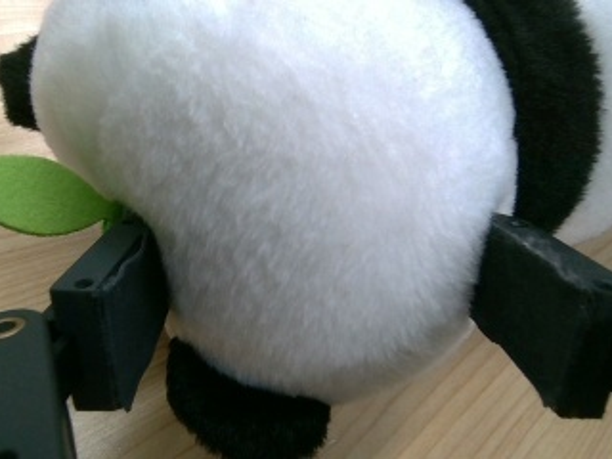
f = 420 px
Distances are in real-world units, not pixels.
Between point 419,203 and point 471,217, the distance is 1.0 cm.
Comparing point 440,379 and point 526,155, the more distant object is point 440,379.
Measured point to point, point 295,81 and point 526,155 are 6.5 cm apart.
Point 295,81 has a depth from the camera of 8.2 cm.
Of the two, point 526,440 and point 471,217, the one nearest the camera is point 471,217.
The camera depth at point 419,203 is 8.9 cm.
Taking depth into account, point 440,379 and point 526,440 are 3.6 cm apart.
